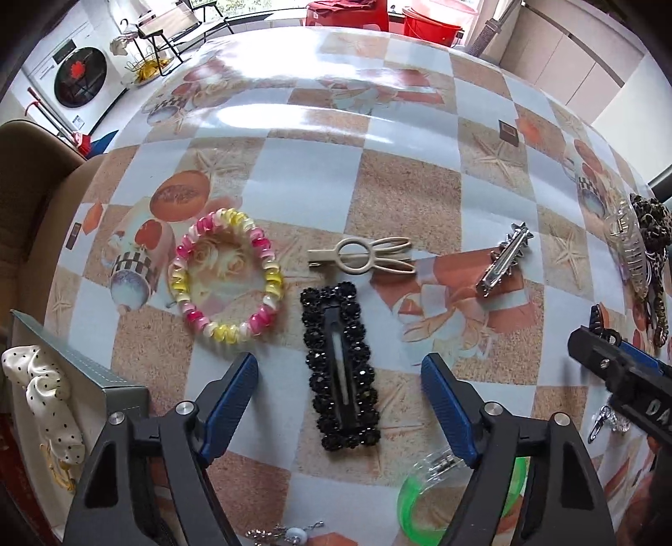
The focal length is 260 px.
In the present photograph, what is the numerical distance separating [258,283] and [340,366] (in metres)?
0.059

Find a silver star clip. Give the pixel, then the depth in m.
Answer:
(504, 260), 0.126 m

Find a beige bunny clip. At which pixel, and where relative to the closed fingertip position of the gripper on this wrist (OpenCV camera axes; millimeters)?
(361,256), offset (12, -50, 1)

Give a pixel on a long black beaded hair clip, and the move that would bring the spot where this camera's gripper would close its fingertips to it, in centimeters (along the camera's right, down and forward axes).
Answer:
[340,328], offset (0.1, -1.5, -1.0)

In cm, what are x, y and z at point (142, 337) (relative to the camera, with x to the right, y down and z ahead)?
(-11.9, 3.1, 12.2)

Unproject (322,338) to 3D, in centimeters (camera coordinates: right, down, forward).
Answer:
(-0.8, 2.4, 11.9)

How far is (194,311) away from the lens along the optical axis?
12.2 cm

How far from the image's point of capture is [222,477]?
4.11 inches

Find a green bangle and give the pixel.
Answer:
(416, 493)

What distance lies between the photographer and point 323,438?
10.7cm

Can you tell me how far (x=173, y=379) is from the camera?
117mm

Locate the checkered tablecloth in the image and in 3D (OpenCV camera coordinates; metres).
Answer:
(403, 197), at (0.038, -0.052, 0.142)

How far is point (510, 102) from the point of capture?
0.165 meters

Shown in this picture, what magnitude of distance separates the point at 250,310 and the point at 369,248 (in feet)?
0.225

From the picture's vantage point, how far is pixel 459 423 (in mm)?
70

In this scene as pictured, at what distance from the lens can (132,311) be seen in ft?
0.413

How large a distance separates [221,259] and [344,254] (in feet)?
0.222

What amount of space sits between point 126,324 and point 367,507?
7.10 inches

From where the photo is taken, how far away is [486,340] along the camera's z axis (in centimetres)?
12.3

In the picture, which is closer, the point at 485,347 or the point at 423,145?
the point at 485,347

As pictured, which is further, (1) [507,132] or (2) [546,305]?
(1) [507,132]

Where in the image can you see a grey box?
(84, 373)
